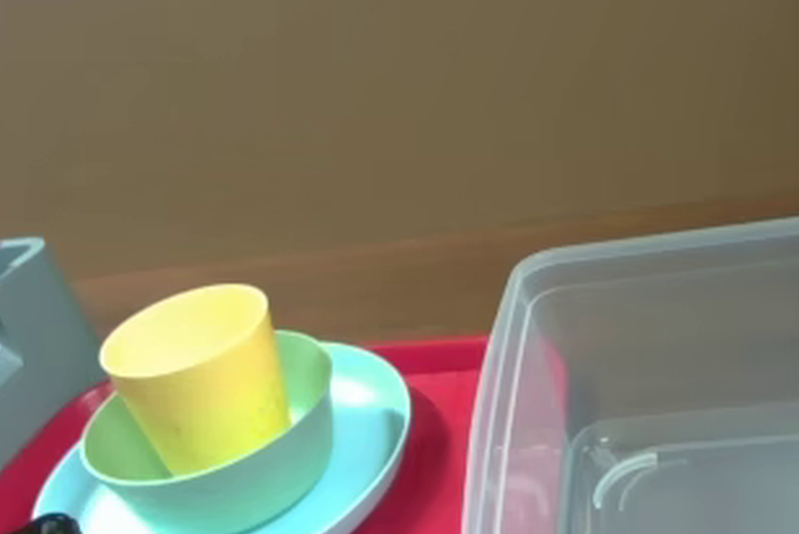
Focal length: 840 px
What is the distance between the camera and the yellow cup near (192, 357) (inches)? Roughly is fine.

It's roughly 14 inches from the lens.

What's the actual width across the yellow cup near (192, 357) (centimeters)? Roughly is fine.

About 6 centimeters across.

